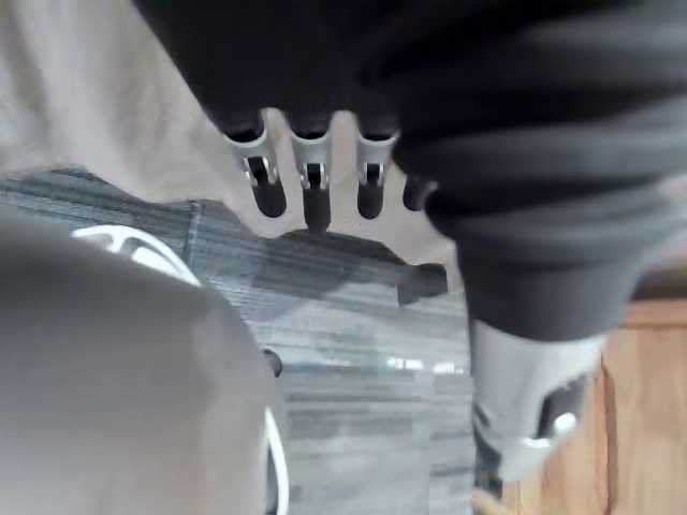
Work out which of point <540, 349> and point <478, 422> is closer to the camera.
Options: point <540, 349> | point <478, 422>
point <540, 349>
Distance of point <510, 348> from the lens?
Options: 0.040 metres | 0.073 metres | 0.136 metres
0.073 metres
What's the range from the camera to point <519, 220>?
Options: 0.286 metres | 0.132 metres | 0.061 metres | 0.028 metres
0.061 metres
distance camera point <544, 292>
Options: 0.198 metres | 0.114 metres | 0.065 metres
0.065 metres
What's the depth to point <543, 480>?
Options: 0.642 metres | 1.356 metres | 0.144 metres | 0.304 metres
0.642 metres
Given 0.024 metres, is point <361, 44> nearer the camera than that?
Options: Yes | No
No
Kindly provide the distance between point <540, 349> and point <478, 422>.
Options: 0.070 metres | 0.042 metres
0.042 metres
